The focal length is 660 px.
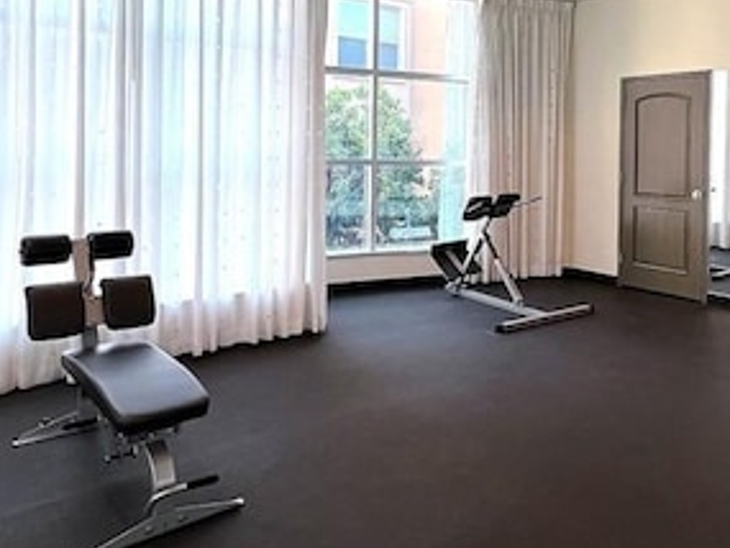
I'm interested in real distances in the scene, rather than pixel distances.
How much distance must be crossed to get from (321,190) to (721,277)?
4418mm

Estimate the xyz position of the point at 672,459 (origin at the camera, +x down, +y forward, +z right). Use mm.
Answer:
(873, 3136, 1484)

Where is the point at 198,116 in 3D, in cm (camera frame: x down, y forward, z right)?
(-113, 471, -111)

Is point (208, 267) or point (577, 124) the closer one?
point (208, 267)

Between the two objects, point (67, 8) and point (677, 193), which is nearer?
point (67, 8)

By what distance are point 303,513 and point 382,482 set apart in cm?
37

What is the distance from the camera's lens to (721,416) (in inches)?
141

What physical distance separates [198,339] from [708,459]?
3.37 metres

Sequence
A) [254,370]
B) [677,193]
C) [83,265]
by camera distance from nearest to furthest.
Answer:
[83,265]
[254,370]
[677,193]

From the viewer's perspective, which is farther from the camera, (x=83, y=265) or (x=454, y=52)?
(x=454, y=52)

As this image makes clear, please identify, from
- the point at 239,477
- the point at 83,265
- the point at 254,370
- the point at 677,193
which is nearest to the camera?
the point at 239,477

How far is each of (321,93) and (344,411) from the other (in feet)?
8.08

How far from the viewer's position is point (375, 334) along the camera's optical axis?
5.45 m

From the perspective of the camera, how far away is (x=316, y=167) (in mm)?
5226

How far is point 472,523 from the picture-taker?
9.07ft

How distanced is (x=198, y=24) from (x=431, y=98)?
2975 millimetres

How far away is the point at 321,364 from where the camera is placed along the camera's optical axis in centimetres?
476

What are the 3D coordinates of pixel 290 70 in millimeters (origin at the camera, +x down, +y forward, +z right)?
(-1576, 5000, -544)

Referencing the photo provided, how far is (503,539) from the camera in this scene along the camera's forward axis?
2.65 metres

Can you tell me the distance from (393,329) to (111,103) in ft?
8.75

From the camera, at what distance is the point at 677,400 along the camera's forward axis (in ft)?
12.5

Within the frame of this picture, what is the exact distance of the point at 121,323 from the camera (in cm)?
379

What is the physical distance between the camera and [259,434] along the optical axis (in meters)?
3.74
